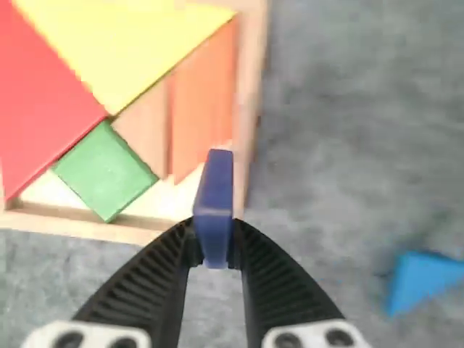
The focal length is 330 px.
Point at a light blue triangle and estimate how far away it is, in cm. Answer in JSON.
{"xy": [421, 279], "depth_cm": 16.1}
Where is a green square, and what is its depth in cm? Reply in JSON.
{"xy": [105, 170], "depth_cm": 15.1}
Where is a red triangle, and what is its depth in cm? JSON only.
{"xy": [36, 109], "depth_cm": 14.4}
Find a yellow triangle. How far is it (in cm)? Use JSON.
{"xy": [123, 43], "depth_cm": 13.7}
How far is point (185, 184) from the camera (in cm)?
16.1
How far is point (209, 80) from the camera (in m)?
0.140
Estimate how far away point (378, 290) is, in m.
0.174
